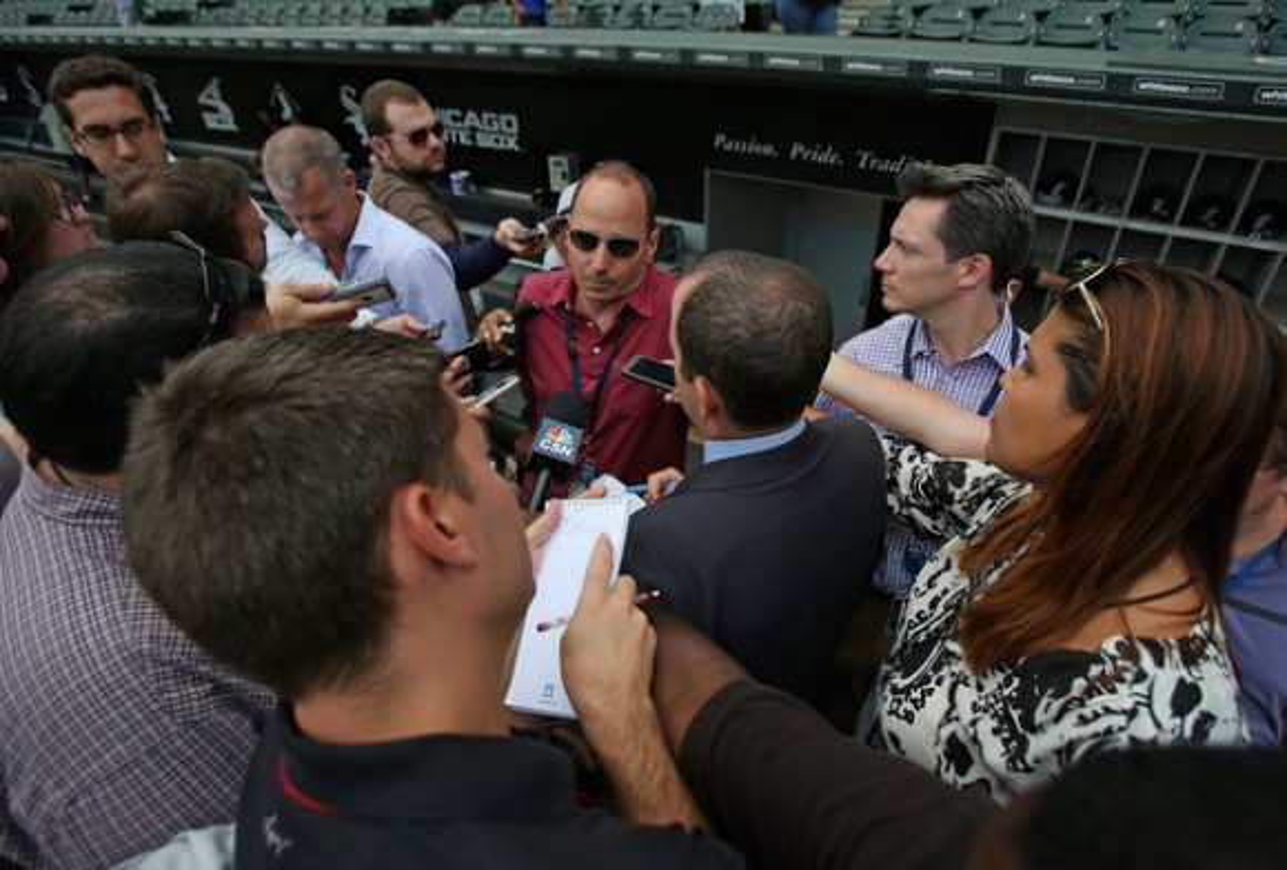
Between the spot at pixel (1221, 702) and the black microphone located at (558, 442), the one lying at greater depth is the black microphone located at (558, 442).
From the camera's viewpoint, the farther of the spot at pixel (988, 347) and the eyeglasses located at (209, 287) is the spot at pixel (988, 347).
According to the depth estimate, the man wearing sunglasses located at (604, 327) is 142 centimetres from the camera.
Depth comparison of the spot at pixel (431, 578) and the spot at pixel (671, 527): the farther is the spot at pixel (671, 527).
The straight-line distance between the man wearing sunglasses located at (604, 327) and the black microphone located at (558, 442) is 38 centimetres.
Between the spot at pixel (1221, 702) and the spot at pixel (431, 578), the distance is 62 centimetres.
